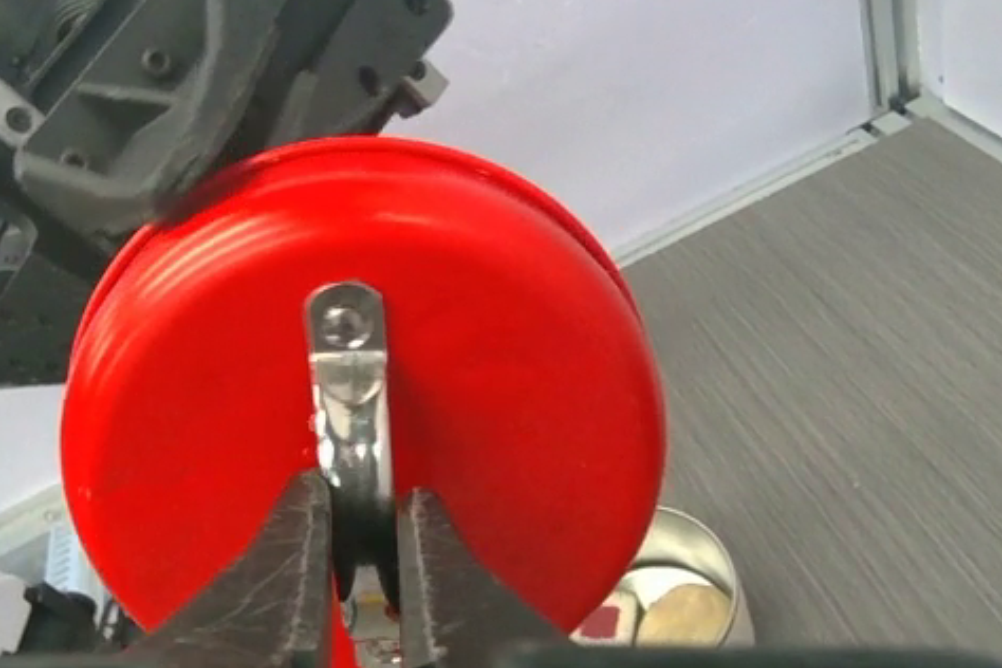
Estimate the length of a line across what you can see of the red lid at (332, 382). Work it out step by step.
Real size ~ 9.8 cm
Edges: (68, 381), (656, 384)
Size in pixels = sqrt((656 - 68)**2 + (384 - 381)**2) = 588 px
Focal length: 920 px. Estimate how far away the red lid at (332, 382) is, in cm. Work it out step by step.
Distance from the camera = focal length * real size / size in pixels = 920 * 9.8 / 588 = 15.3 cm
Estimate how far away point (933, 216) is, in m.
0.652
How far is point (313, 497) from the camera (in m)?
0.133
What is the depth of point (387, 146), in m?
0.149
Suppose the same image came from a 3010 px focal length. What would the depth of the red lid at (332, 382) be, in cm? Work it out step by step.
Distance from the camera = focal length * real size / size in pixels = 3010 * 9.8 / 588 = 50.2 cm
